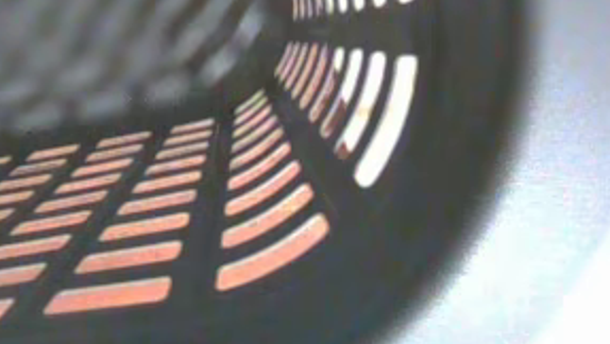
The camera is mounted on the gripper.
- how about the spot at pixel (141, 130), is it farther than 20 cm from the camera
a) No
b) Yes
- b) Yes
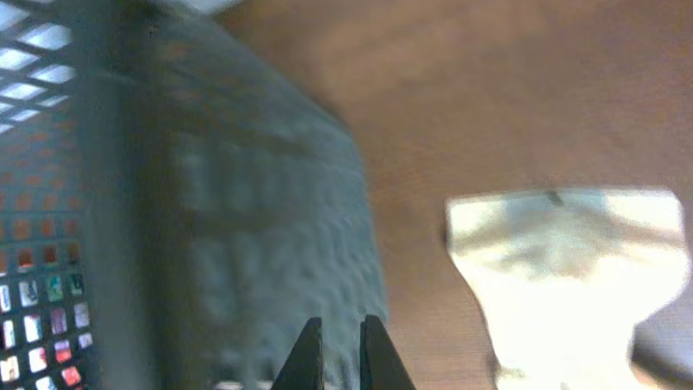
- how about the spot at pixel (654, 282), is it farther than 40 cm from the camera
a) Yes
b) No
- b) No
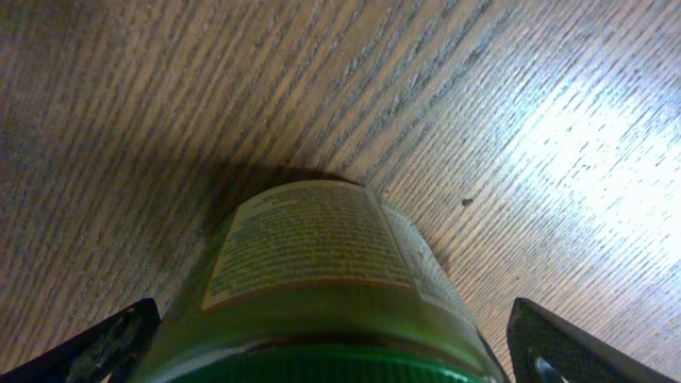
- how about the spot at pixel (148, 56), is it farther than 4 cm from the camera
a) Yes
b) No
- a) Yes
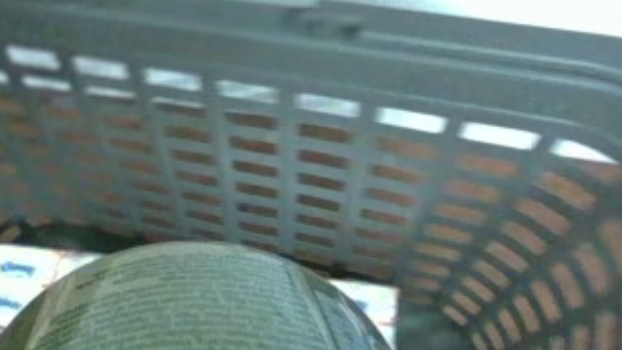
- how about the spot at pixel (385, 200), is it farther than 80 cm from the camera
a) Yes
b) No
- b) No
